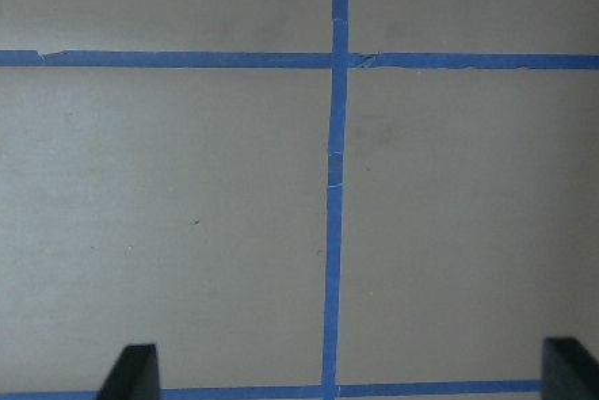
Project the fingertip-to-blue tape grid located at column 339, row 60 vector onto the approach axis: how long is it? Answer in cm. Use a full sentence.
Moving straight along its axis, the tool tip reaches the level of the blue tape grid located at column 339, row 60 after 27.0 centimeters.
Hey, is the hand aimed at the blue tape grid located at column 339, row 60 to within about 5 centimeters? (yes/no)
No
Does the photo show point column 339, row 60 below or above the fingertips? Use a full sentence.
Point column 339, row 60 appears above the fingertips in the photo.
